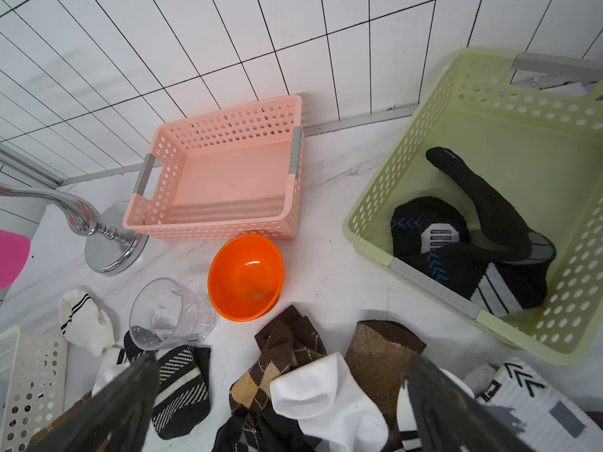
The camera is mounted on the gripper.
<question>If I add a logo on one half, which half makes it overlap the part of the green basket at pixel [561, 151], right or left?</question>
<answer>right</answer>
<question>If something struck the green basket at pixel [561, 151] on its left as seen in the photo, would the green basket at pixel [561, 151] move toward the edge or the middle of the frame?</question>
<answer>the edge</answer>
